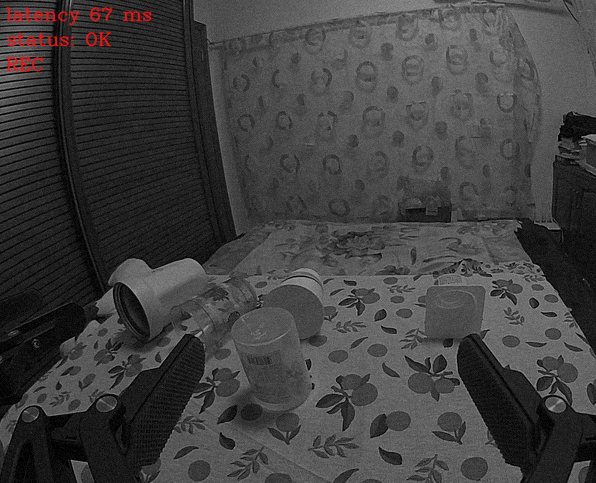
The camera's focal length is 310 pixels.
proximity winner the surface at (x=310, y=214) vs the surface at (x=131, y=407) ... the surface at (x=131, y=407)
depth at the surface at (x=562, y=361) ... 8.2 inches
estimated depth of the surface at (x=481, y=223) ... 52.5 inches
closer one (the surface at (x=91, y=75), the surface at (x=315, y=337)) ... the surface at (x=315, y=337)
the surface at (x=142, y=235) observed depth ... 42.9 inches
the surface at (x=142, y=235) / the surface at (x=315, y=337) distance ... 38.2 inches
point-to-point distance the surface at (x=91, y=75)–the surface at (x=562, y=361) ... 52.0 inches
